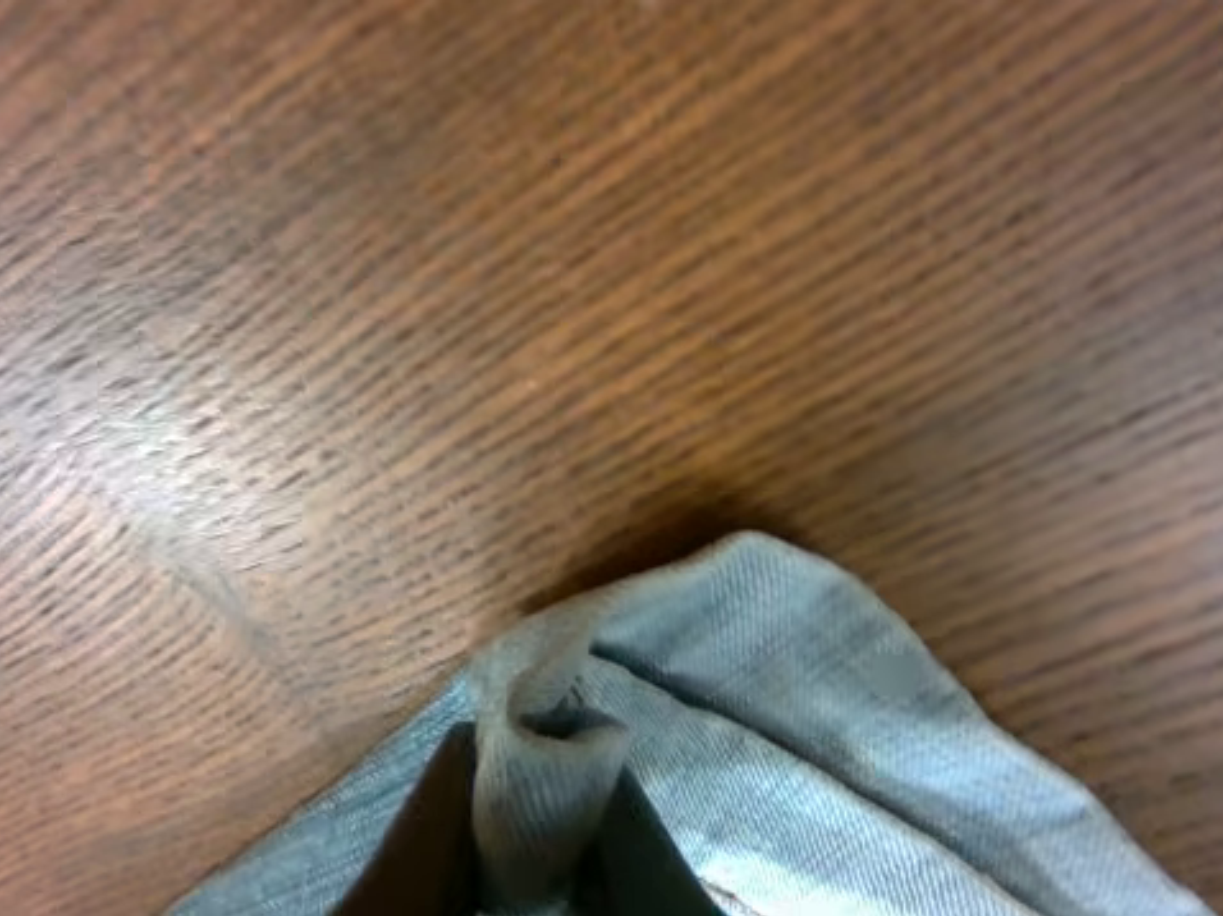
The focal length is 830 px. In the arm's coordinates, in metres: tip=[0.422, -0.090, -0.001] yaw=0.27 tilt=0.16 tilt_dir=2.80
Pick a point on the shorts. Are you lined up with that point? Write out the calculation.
Shorts: at (756, 692)
Spot straight below the gripper: (549, 709)
Gap right in the image ≈ 0.024 m
Gap up in the image ≈ 0.008 m
Image right, in the arm's axes = (cos(yaw), sin(yaw)) = (cos(0.27), sin(0.27)) = (0.964, 0.267)
Image up, in the arm's axes = (-sin(yaw), cos(yaw)) = (-0.267, 0.964)
Move = gap right * image right + gap up * image up = 0.024 * (0.964, 0.267) + 0.008 * (-0.267, 0.964) = (0.021, 0.014) m
New position = tip + move = (0.422, -0.090) + (0.021, 0.014) = (0.443, -0.076) m
Length of the move = sqrt(0.021^2 + 0.014^2) = 0.025 m
Lined up (within 0.02 m)? 0.025 >= 0.02, so no
